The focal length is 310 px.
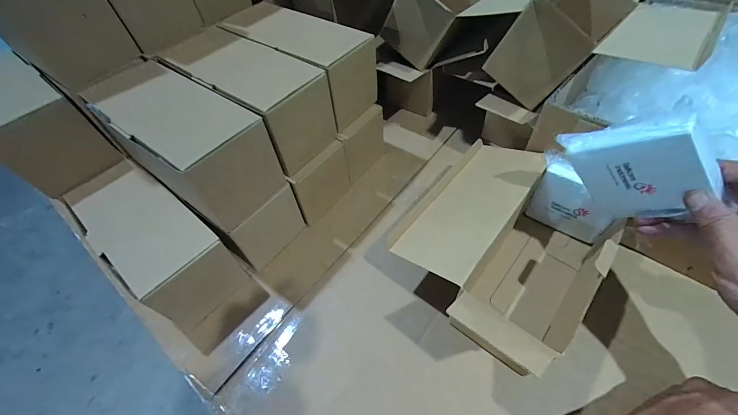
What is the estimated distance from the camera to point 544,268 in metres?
0.384

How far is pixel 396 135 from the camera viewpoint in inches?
21.95

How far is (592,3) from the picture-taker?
1.573 ft

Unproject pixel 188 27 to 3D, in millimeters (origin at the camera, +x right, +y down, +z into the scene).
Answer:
(-247, -247, 427)

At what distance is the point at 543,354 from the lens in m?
0.231

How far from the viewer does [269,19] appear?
43.6 centimetres

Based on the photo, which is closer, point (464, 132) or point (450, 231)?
point (450, 231)

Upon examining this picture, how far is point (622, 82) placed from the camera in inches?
15.44

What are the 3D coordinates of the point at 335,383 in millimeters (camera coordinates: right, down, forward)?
(-35, 187, 330)

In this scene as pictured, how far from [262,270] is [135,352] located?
1.088 metres

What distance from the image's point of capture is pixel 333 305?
38.0 centimetres

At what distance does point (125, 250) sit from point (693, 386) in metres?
0.662

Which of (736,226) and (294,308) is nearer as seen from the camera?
(736,226)

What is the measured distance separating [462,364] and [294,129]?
12.36 inches

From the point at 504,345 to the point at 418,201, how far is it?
0.264 meters

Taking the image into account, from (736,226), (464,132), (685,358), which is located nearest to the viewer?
(736,226)

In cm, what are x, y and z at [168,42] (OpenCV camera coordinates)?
(-27.0, -22.3, 42.1)

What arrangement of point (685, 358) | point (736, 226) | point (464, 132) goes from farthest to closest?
point (464, 132), point (685, 358), point (736, 226)

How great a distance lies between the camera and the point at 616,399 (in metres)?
0.300

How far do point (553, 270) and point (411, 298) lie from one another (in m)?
0.177

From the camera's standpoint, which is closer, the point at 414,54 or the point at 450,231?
the point at 450,231

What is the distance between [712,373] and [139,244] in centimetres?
71.9

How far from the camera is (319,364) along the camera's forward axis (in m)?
0.343
